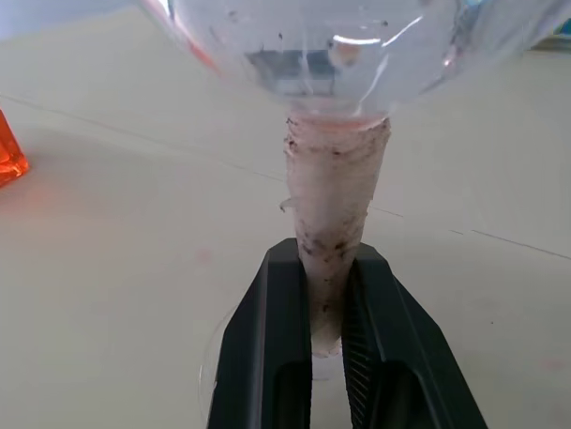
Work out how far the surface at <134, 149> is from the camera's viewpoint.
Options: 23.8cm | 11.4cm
23.8cm

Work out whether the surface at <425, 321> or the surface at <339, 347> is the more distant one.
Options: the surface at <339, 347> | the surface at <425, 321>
the surface at <339, 347>

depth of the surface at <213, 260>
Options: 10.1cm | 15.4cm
15.4cm

